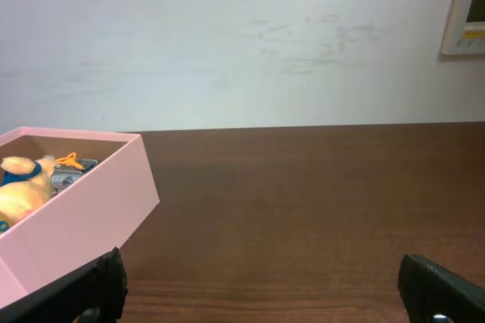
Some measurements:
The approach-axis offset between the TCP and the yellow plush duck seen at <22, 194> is 211 mm.
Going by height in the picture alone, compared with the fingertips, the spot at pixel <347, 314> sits lower.
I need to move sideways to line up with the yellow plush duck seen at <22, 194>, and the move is 279 mm to the left.
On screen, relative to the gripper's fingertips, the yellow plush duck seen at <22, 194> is higher.
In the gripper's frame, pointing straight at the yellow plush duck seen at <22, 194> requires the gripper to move down.
